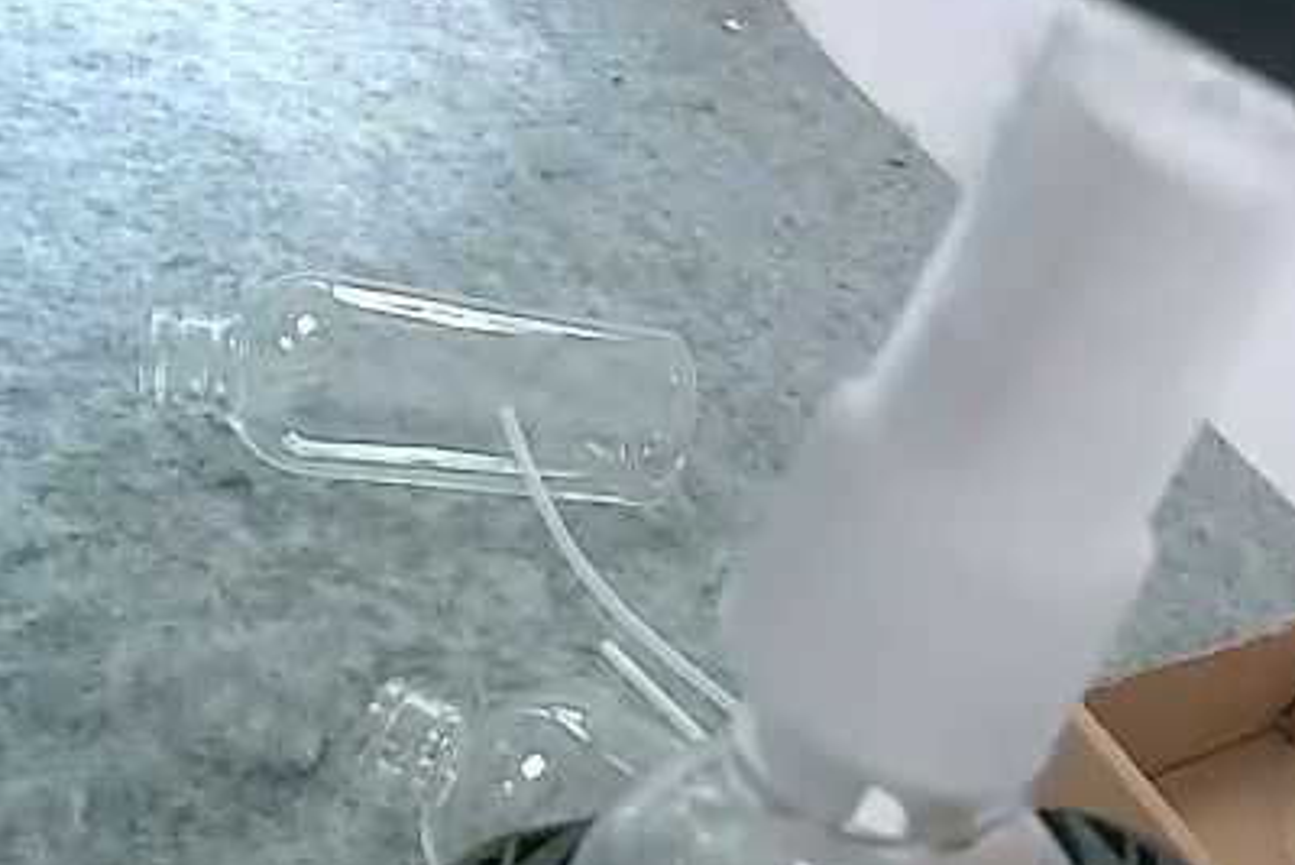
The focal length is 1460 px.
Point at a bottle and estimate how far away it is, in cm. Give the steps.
Position in the image: (348, 377)
Opposite edges: (147, 345), (690, 436)
Size in pixels = √((690 − 147)² + (436 − 345)²) = 551 px
Actual size ≈ 12.8 cm
Depth = focal length × actual size / size in pixels = 1460 × 12.8 / 551 = 33.9 cm
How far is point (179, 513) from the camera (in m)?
0.284
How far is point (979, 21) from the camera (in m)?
0.605
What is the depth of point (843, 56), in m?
0.660
